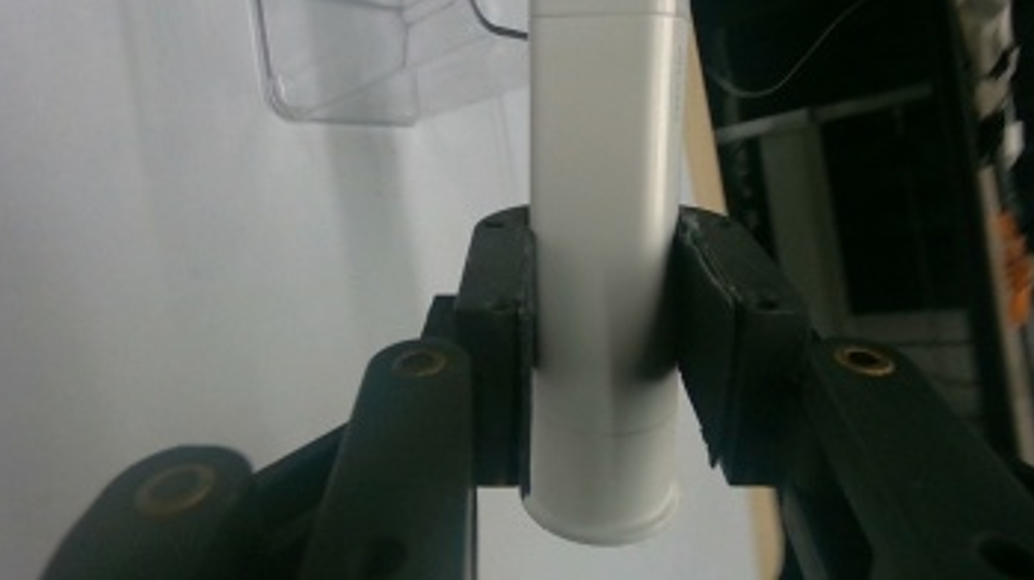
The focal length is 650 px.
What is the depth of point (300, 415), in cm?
18.5
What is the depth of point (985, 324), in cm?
121.4
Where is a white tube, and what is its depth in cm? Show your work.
Position in the image: (608, 34)
Edges: (534, 231), (670, 232)
Size in the image = √((670 - 534)² + (232 - 231)²) = 136 px
Real size ≈ 1.7 cm
Depth = focal length · real size / size in the image = 650 · 1.7 / 136 = 8.1 cm
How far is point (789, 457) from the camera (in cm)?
6.5
